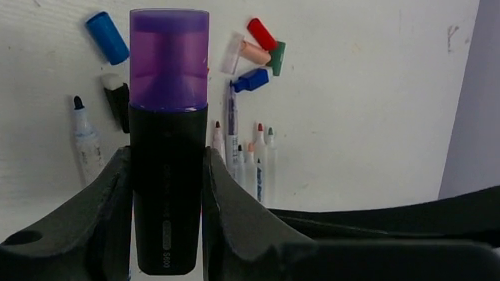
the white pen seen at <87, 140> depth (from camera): 9.5 in
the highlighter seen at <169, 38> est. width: 1.0 in
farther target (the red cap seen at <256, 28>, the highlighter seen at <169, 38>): the red cap
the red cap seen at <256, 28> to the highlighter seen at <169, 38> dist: 8.5 in
